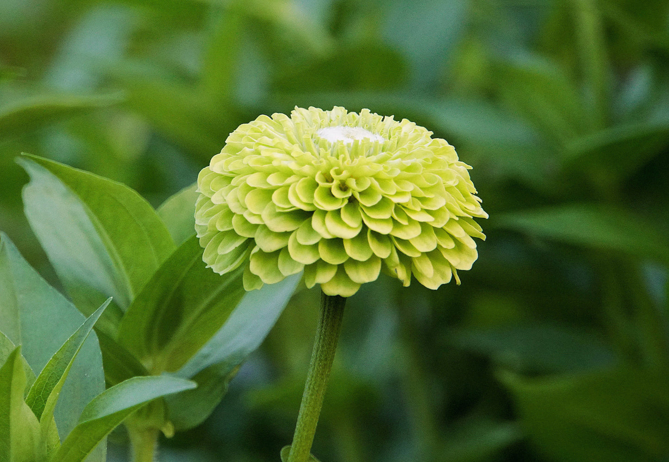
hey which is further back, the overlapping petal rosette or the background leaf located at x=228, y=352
It would be the background leaf.

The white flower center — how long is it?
It's about 2.1 centimeters long.

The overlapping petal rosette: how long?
About 8.0 centimeters, I think.

